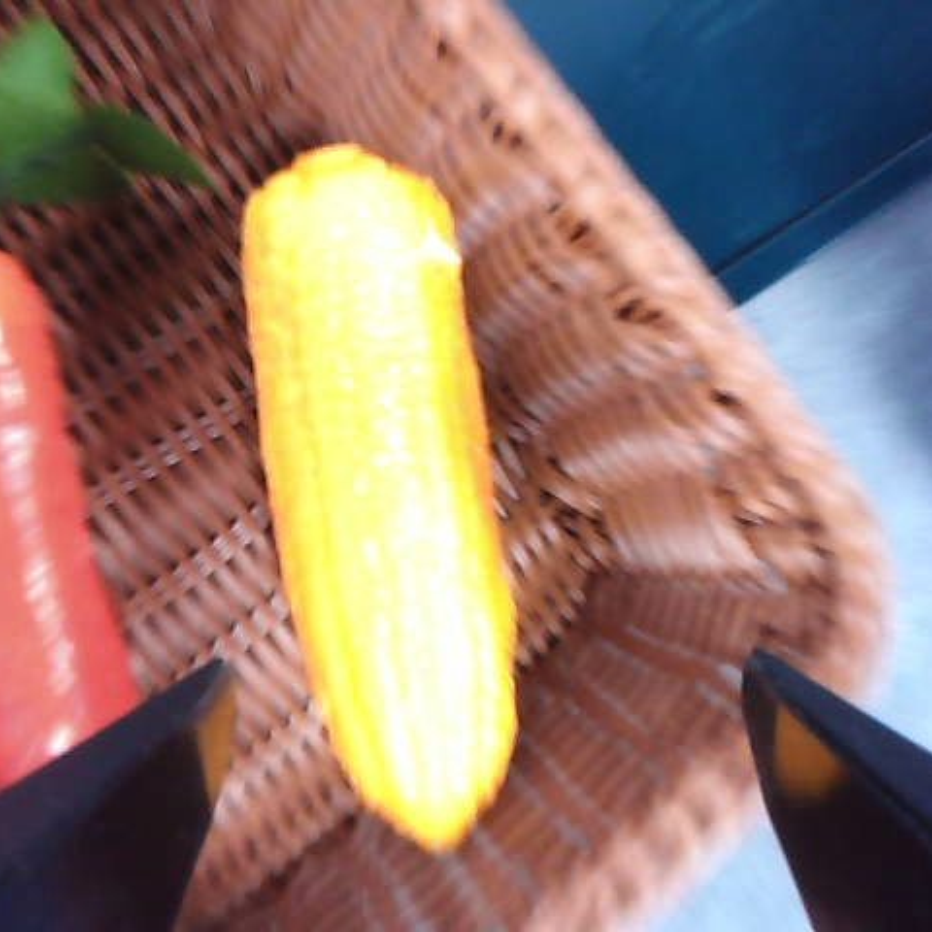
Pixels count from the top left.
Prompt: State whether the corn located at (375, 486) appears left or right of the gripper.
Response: left

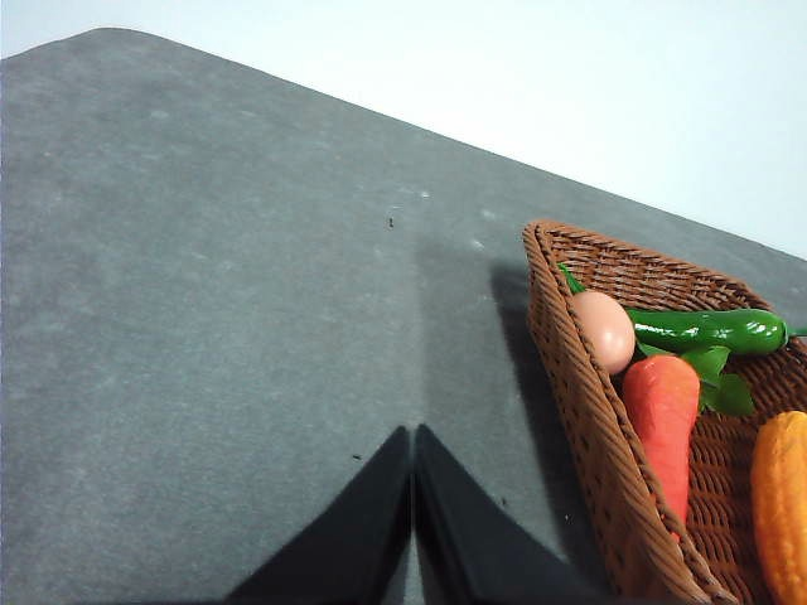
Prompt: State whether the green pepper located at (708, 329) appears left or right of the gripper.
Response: right

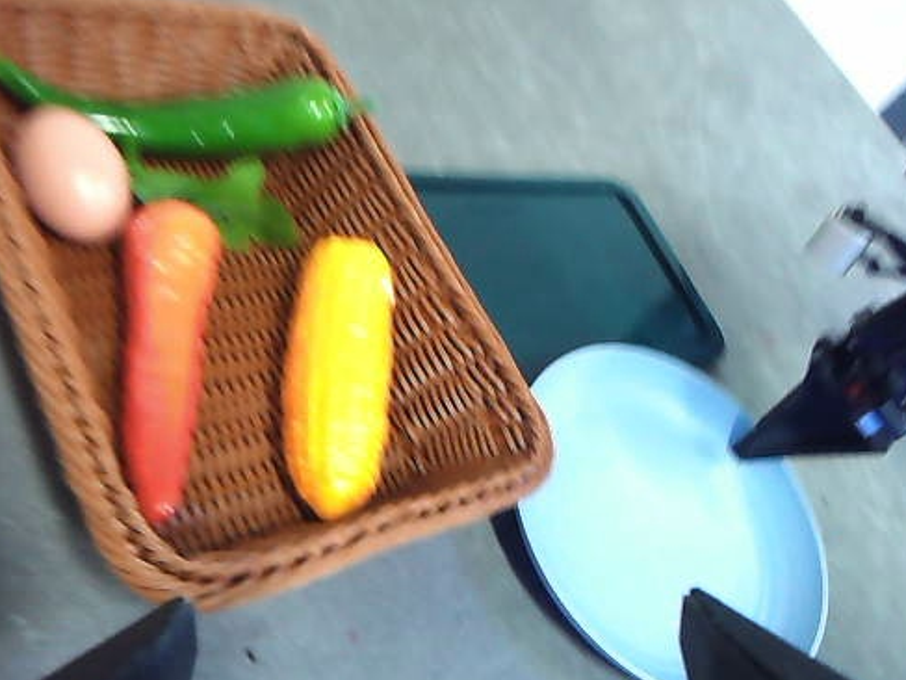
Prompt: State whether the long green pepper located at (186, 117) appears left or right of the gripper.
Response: left

